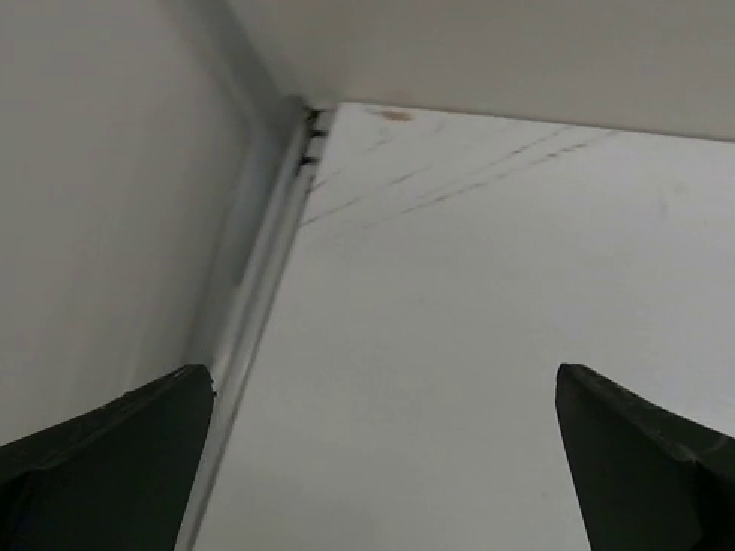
Pick the nearer of the spot at (277, 216) and the spot at (605, 84).
the spot at (605, 84)
Tell me the distance between the camera and the spot at (518, 168).
492 mm
Estimate the distance between the camera and the spot at (503, 351).
440 mm
What's the z-distance of the spot at (554, 533) from the camera?
385 mm
